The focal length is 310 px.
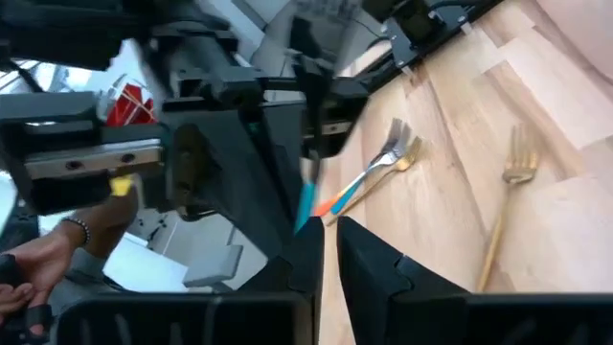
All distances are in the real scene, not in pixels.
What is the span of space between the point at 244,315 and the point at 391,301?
1.54 inches

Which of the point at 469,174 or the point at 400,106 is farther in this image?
the point at 400,106

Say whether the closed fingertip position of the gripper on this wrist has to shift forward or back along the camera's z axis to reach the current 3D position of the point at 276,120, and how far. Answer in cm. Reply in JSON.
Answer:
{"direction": "forward", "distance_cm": 3.8}

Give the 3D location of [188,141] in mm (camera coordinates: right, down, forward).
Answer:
(-50, -14, 134)

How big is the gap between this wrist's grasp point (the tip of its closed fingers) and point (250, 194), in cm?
4.0

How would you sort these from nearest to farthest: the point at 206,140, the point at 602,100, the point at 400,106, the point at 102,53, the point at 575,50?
the point at 206,140, the point at 102,53, the point at 602,100, the point at 575,50, the point at 400,106

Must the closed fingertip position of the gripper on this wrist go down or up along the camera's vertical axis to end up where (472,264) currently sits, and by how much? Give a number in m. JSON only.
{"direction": "down", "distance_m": 0.066}

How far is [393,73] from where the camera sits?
1.847 feet

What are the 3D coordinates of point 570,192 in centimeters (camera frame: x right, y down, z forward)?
(22.6, 1.5, 26.1)

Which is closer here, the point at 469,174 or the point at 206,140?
the point at 206,140

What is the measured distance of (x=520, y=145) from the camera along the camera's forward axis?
31.6cm

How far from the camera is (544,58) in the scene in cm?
35.2

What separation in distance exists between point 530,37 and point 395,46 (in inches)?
9.28

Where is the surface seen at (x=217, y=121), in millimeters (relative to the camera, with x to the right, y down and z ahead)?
(-37, -23, 134)

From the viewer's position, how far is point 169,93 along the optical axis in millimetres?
163

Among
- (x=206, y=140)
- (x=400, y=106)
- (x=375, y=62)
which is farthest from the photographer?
(x=375, y=62)

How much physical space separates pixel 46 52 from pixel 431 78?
476 mm

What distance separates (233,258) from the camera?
2.241 ft

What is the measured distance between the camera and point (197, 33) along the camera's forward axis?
17.7 centimetres

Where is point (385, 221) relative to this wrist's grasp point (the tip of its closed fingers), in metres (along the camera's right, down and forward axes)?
(0.093, 0.042, 0.286)

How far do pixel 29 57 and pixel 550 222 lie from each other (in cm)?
37.8

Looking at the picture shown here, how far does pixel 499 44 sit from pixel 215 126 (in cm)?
44.4

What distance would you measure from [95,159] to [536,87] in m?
0.413

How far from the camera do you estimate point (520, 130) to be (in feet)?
1.065

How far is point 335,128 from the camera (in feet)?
0.667

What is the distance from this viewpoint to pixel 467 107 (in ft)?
1.304

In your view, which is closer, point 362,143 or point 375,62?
point 362,143
